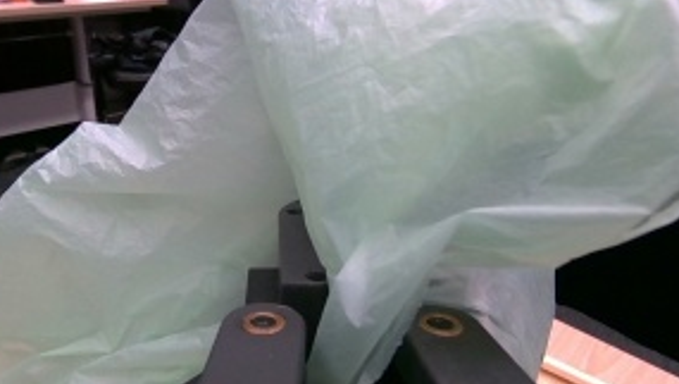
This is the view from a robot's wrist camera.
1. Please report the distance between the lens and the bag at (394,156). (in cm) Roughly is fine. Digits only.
8
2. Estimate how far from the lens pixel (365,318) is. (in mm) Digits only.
74
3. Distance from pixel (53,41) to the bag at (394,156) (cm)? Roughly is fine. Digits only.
208
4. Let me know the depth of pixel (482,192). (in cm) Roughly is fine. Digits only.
8
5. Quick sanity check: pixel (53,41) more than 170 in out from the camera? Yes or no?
No
